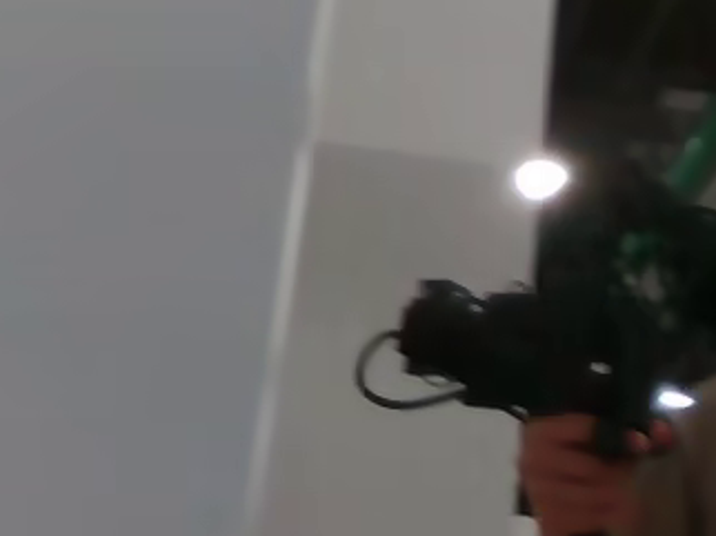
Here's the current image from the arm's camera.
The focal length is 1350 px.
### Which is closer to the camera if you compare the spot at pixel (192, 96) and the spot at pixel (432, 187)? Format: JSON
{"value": "spot at pixel (192, 96)"}

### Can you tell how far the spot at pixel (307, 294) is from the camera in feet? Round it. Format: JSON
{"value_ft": 7}

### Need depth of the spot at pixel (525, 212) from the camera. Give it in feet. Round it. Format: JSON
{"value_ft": 7}

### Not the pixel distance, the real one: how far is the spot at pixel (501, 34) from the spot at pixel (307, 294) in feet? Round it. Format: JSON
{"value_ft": 2}

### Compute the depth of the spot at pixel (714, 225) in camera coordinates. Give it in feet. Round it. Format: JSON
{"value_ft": 4}

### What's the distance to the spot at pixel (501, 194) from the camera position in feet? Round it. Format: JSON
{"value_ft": 7}

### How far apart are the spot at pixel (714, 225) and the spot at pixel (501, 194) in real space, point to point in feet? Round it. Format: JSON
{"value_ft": 3}

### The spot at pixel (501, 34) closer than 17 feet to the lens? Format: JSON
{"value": true}

